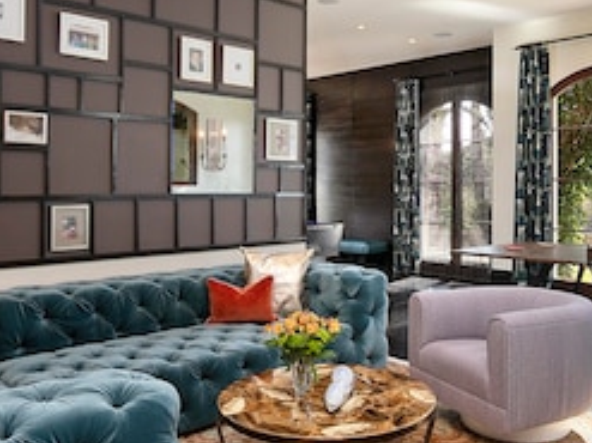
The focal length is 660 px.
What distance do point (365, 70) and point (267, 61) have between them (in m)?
4.95

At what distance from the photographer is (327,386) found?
292cm

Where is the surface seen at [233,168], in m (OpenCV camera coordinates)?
(-0.40, -0.38, 5.18)

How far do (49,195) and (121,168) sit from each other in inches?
18.1

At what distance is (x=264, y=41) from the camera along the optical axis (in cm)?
530

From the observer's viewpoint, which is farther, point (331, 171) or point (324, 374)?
point (331, 171)

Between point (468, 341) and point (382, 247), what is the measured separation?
5.73 metres

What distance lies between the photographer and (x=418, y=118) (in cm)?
898

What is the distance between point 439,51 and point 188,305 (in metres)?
5.70

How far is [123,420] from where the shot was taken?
1.84 metres

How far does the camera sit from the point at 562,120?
6911mm

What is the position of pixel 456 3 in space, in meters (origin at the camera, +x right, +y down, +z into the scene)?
(1.66, -2.22, 6.66)

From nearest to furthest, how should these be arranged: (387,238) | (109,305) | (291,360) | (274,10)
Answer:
1. (291,360)
2. (109,305)
3. (274,10)
4. (387,238)

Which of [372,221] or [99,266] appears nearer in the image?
[99,266]

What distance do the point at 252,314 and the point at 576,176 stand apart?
4.22 metres

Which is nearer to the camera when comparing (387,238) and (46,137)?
(46,137)

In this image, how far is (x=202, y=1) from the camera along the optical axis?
499 centimetres

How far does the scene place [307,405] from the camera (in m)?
2.74

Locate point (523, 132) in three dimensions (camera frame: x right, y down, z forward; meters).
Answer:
(2.55, -0.99, 7.08)

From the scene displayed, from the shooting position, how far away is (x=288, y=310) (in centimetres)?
445

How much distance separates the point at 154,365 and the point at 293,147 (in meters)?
2.48

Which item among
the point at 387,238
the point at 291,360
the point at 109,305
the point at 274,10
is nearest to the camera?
the point at 291,360

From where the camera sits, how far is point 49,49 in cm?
438
